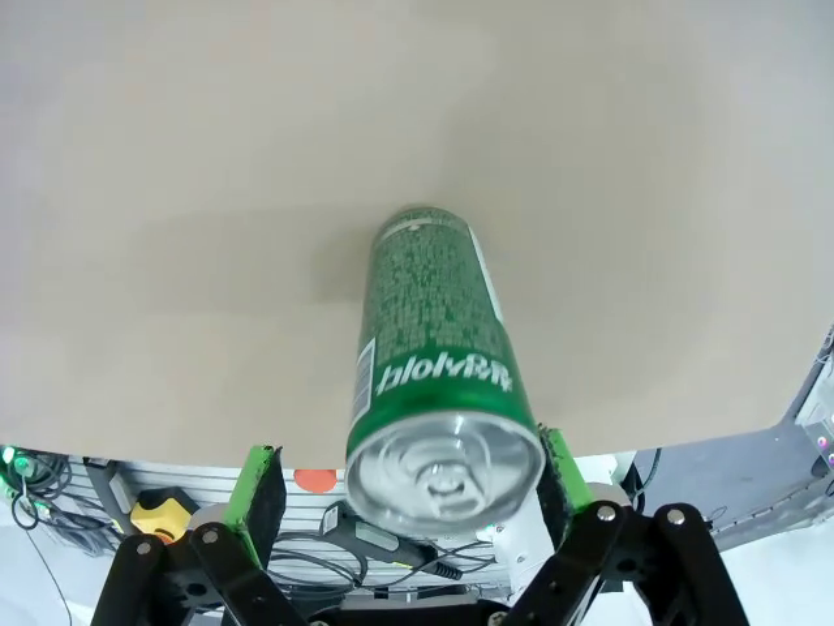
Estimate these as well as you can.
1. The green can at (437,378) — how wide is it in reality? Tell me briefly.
The green can at (437,378) is roughly 0.047 m across.
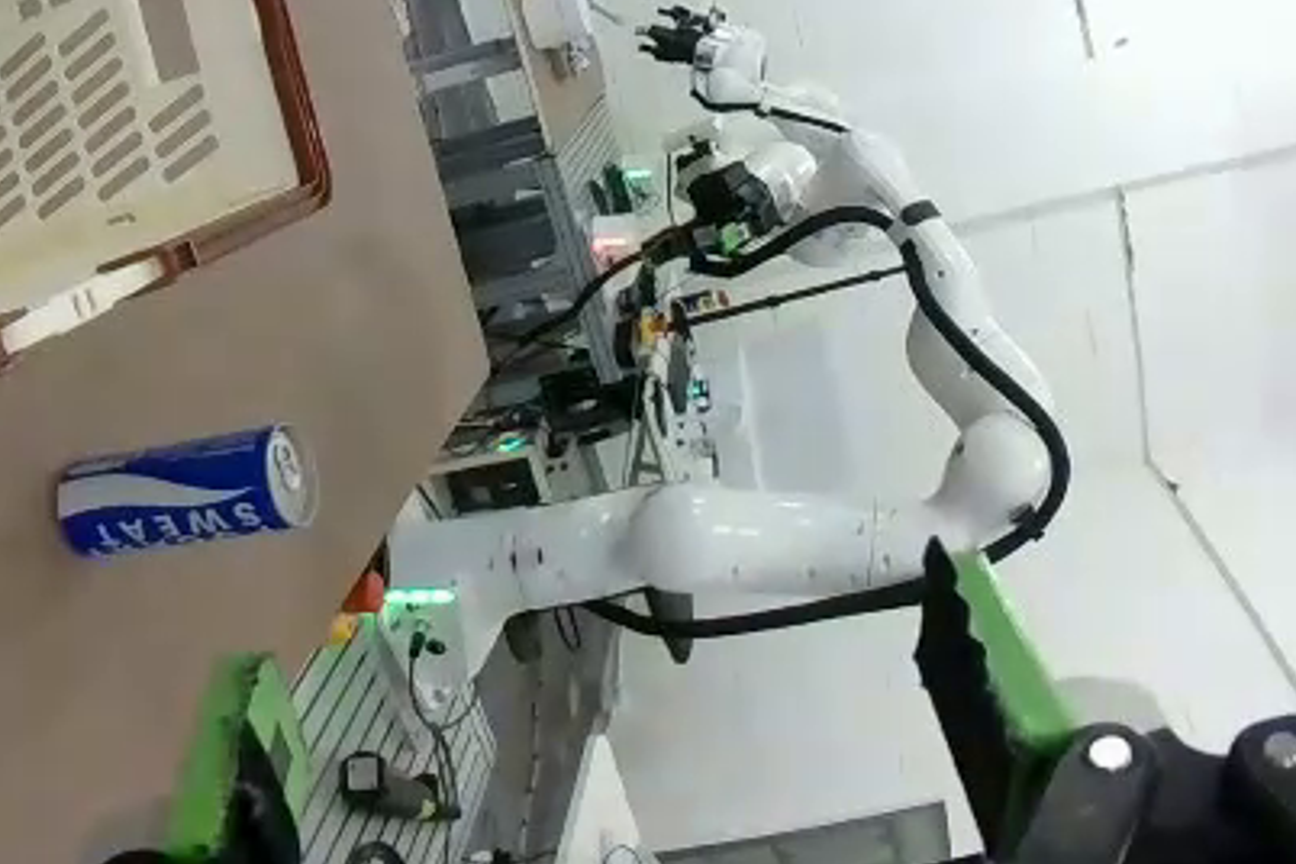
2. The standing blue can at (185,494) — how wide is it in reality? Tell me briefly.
The standing blue can at (185,494) is roughly 0.047 m across.
